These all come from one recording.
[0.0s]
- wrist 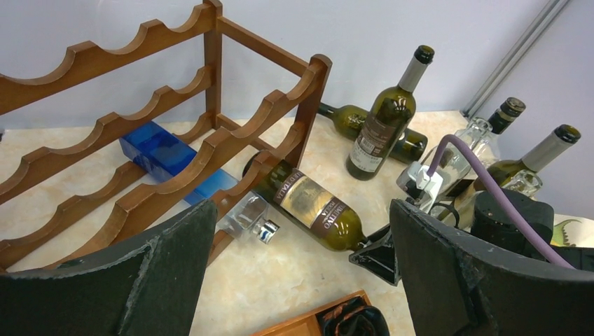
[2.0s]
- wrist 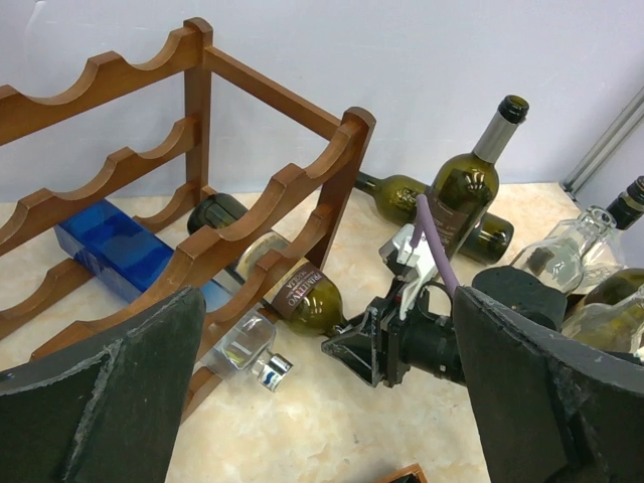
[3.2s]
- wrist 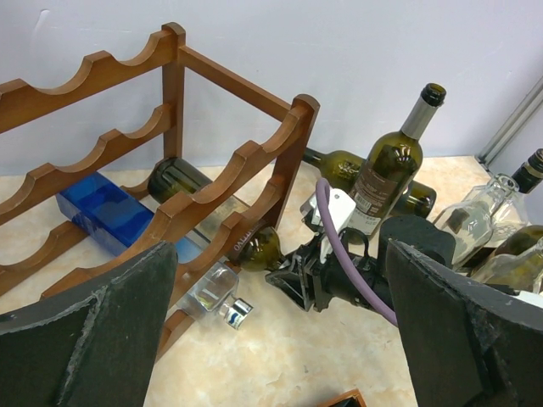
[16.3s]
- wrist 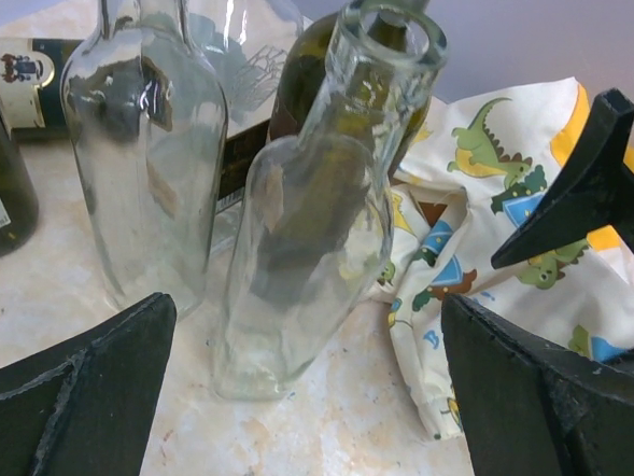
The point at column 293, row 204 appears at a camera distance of 16.5 cm.
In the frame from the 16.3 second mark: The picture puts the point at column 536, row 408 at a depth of 8.9 cm.
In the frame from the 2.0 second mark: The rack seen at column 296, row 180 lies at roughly 34.3 cm from the camera.
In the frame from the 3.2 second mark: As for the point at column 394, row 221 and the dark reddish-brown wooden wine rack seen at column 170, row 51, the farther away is the dark reddish-brown wooden wine rack seen at column 170, row 51.
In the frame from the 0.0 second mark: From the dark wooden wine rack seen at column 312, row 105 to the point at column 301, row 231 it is 22.6 cm.
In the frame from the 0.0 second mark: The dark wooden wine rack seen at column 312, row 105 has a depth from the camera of 48.0 cm.
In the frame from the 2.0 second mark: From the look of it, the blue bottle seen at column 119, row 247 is 47.9 cm from the camera.
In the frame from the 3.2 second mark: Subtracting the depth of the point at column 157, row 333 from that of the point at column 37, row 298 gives 34.8 cm.
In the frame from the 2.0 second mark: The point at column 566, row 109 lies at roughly 76.9 cm from the camera.
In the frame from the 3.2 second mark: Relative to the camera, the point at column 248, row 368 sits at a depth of 47.2 cm.
